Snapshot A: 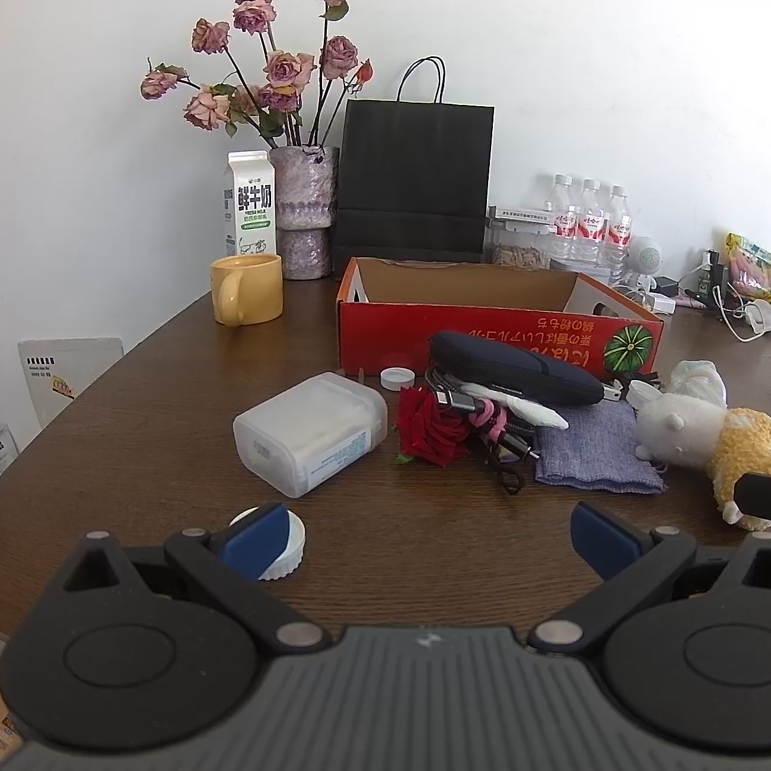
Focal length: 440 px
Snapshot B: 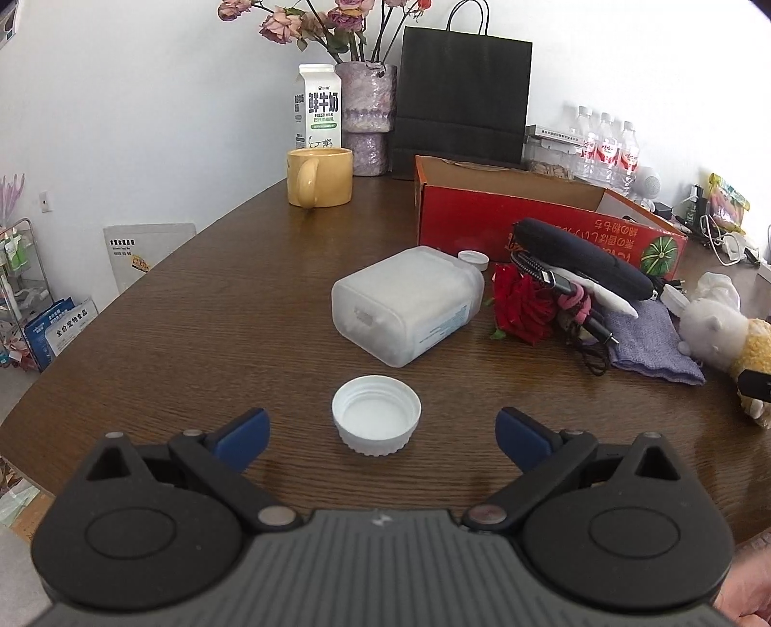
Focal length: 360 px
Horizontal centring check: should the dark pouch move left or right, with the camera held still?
Left.

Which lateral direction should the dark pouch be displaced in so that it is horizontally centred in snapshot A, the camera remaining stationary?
Left.

